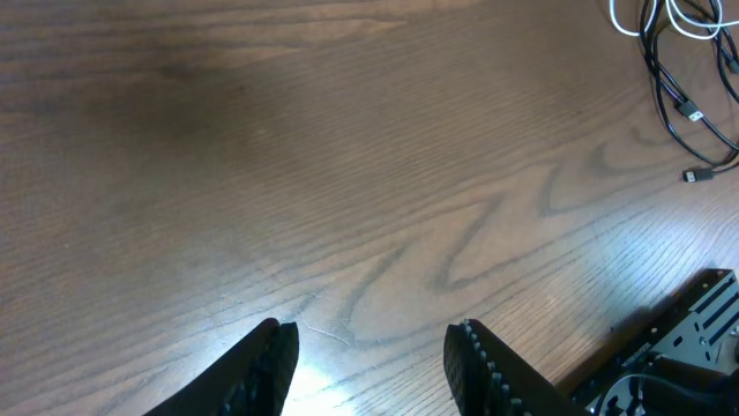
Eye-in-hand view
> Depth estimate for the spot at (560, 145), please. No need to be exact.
39 centimeters
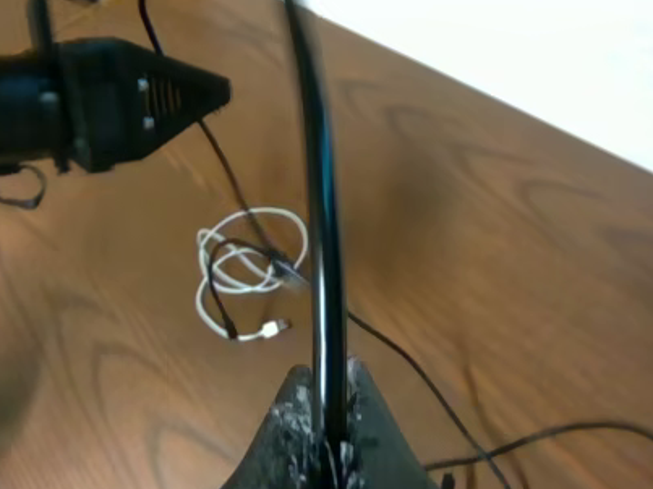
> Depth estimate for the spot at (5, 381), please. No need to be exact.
57 centimeters
